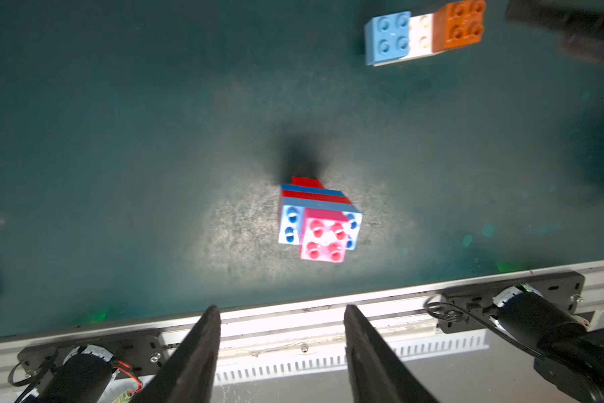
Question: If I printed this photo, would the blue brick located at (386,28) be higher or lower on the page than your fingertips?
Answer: In the photo, the blue brick located at (386,28) appears higher than the fingertips.

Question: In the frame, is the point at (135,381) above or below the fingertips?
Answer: In the frame, the point at (135,381) is below the fingertips.

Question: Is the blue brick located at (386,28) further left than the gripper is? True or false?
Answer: False

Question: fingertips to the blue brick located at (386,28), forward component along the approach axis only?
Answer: Around 17.4 cm to go.

